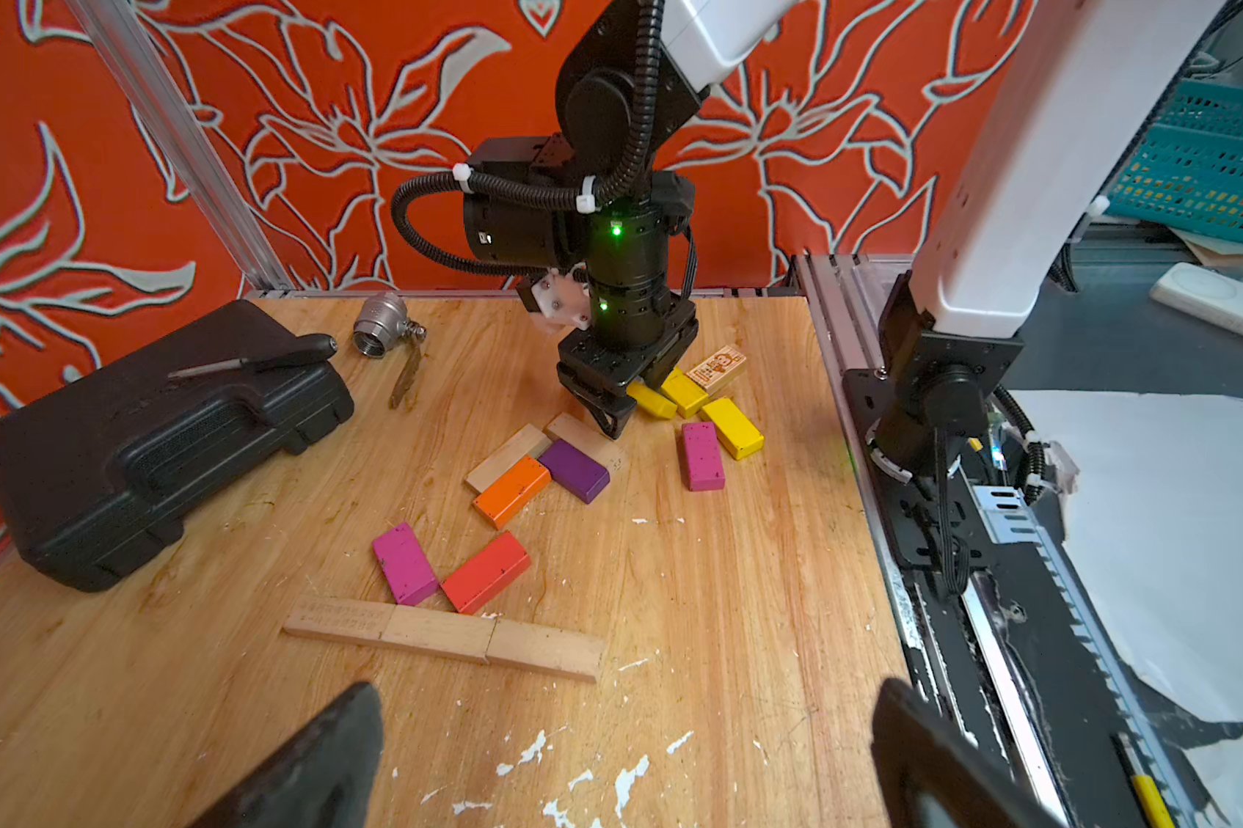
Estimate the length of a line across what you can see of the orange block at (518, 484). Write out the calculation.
Actual size ≈ 6.0 cm
Endpoints: (485, 517), (539, 464)
Size in pixels = sqrt((539 - 485)^2 + (517 - 464)^2) = 76 px
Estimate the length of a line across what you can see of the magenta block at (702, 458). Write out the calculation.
Actual size ≈ 6.0 cm
Endpoints: (699, 422), (705, 490)
Size in pixels = sqrt((705 - 699)^2 + (490 - 422)^2) = 68 px
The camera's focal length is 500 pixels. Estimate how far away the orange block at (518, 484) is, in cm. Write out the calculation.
Depth = focal length * actual size / size in pixels = 500 * 6.0 / 76 = 39.5 cm
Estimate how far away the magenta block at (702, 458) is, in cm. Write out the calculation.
Depth = focal length * actual size / size in pixels = 500 * 6.0 / 68 = 44.1 cm
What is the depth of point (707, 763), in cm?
29.5
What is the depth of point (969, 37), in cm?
48.3
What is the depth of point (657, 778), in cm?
29.2
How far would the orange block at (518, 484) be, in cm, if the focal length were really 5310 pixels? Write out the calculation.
Depth = focal length * actual size / size in pixels = 5310 * 6.0 / 76 = 419.2 cm
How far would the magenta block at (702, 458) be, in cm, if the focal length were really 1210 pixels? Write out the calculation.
Depth = focal length * actual size / size in pixels = 1210 * 6.0 / 68 = 106.8 cm
